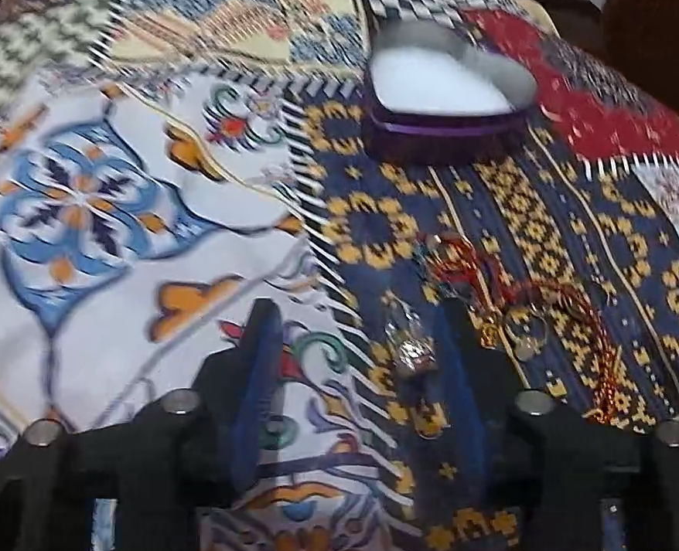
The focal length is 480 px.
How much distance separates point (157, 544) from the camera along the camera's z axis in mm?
54

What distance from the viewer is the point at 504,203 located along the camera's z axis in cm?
21.6

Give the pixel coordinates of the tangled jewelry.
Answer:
[480, 304]

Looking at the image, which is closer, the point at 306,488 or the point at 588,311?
the point at 306,488

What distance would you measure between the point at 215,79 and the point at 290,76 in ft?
0.15

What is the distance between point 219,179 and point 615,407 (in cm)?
19.4

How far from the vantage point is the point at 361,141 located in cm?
23.8

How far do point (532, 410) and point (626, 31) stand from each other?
7.436ft

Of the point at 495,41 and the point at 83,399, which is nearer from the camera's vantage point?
the point at 83,399

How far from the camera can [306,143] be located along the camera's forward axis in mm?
235

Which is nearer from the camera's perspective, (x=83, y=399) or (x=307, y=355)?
(x=83, y=399)

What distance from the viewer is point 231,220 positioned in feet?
0.64

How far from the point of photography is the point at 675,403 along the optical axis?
159 millimetres

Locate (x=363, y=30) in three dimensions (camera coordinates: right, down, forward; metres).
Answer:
(0.015, -0.160, 0.284)

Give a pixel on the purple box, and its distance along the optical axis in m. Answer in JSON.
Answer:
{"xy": [447, 112], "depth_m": 0.209}

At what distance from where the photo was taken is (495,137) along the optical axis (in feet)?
0.73

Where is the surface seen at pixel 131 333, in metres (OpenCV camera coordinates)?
(-0.063, 0.020, 0.136)

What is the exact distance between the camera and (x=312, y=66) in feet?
0.86

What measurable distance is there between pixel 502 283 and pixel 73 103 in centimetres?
21.9
